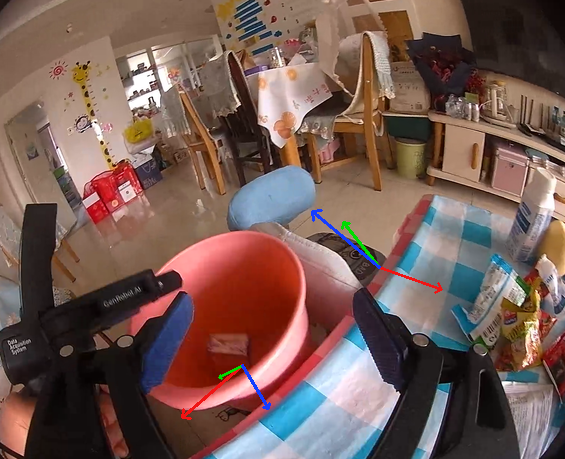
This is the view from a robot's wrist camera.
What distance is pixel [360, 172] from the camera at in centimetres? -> 153 centimeters
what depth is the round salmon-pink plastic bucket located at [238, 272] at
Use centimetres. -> 32 centimeters
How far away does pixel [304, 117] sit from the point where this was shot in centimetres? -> 125 centimeters
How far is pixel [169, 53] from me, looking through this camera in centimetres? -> 299 centimeters
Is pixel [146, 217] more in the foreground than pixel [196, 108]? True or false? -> false
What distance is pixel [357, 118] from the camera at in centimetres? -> 111 centimeters
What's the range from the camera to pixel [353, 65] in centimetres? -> 110 centimeters
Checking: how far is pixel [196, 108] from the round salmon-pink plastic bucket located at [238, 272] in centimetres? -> 159 centimeters
